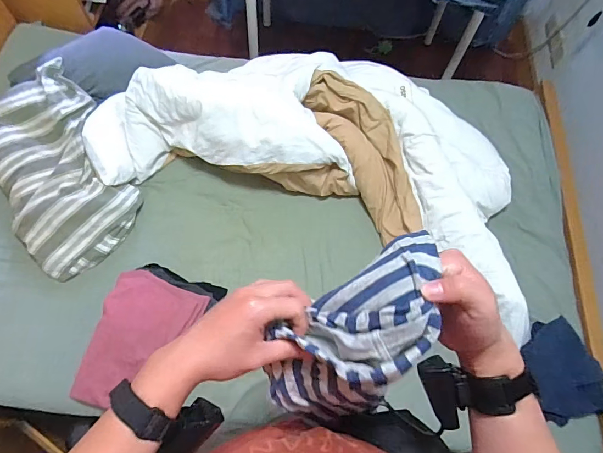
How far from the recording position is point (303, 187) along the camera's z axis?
1.255 metres

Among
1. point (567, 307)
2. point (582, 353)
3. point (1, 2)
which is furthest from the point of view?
point (1, 2)

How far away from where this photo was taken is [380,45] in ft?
7.632

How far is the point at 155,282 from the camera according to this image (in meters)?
1.056

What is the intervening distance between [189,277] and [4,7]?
1.313 meters

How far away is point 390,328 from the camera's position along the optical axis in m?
0.349

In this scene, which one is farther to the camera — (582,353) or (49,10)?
(49,10)

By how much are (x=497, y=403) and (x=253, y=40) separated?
1885 mm

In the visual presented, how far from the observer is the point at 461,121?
4.443 ft

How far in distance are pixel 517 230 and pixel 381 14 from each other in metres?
1.579

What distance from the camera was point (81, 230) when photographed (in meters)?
1.141

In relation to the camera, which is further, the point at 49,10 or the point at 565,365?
the point at 49,10

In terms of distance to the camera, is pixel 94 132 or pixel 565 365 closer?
pixel 565 365

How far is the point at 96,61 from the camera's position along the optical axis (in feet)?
4.411

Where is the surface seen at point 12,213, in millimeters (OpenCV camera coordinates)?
(-845, -38, 1158)

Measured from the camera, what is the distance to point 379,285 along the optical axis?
368mm

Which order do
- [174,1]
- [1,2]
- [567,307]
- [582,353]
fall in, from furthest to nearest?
[174,1] → [1,2] → [567,307] → [582,353]

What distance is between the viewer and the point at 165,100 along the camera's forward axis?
1199 millimetres

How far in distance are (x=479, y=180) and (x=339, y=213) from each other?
44.4 centimetres

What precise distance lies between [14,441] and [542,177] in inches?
77.42

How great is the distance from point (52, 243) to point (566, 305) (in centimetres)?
148.4

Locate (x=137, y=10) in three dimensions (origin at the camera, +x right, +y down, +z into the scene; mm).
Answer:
(-902, -1183, 2171)

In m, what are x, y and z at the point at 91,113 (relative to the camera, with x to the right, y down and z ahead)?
(-0.659, -0.354, 1.240)
